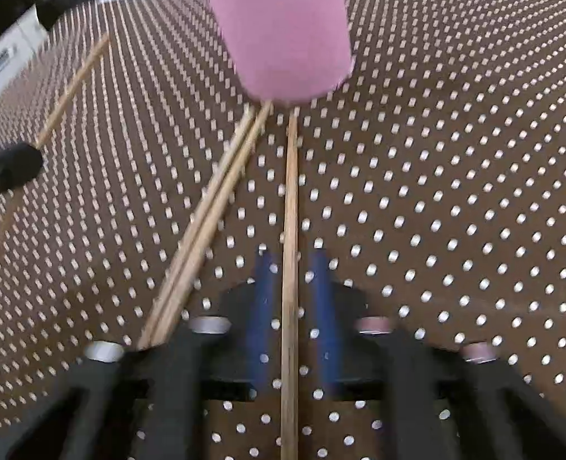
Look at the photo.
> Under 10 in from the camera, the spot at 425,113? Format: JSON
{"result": true}
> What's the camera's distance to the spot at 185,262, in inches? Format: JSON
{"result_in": 6.3}
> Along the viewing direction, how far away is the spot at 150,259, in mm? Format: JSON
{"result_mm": 167}
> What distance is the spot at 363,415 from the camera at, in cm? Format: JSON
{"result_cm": 11.7}
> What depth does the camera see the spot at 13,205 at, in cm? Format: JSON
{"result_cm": 21.6}
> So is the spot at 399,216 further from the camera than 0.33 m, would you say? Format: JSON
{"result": false}
